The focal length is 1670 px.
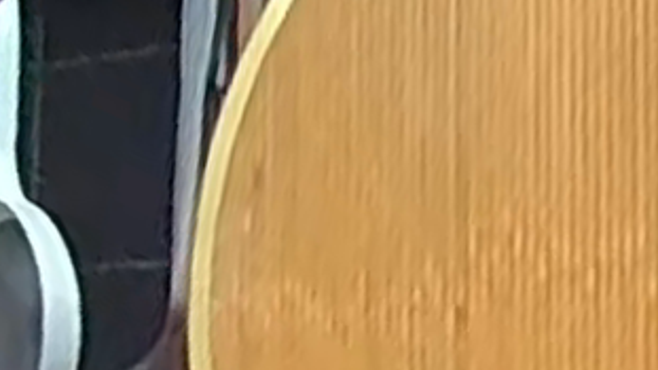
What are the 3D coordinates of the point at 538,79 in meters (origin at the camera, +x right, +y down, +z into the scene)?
(0.073, -0.037, 0.591)

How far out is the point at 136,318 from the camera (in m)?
0.684

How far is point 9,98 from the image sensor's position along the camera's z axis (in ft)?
2.397

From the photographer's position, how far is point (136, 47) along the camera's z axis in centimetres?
71.4

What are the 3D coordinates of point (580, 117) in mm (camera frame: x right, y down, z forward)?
(87, -23, 585)

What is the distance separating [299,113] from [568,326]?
0.417 feet

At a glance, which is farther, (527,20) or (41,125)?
(41,125)

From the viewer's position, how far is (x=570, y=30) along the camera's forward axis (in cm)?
59.1

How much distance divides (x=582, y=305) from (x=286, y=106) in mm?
132

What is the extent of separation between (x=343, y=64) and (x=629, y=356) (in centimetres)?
14.7

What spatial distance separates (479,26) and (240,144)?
99mm

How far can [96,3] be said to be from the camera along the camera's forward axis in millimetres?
728

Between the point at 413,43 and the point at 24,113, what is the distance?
206mm

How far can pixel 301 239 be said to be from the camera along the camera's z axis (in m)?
0.610

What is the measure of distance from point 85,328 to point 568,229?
21.6 cm

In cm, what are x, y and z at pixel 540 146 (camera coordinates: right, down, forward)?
(7.3, -1.3, 58.6)

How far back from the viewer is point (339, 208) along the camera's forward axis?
61.0 centimetres

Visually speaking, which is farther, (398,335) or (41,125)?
(41,125)

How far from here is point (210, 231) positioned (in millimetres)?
625

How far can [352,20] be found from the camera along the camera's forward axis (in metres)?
0.613

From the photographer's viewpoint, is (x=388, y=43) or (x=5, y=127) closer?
(x=388, y=43)
